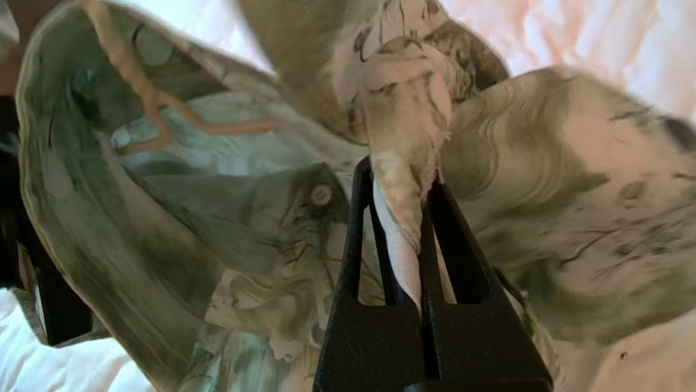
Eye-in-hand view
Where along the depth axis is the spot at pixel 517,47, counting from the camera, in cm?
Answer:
Approx. 49.6 centimeters.
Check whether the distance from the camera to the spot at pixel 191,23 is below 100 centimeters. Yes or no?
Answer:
Yes.
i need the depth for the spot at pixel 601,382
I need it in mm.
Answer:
Approx. 358 millimeters.
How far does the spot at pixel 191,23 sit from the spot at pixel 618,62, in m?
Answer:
Approx. 0.581 meters.
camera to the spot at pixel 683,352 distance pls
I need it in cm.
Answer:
Approx. 34.7 centimeters.
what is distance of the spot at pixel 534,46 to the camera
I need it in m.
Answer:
Approx. 0.488 meters.
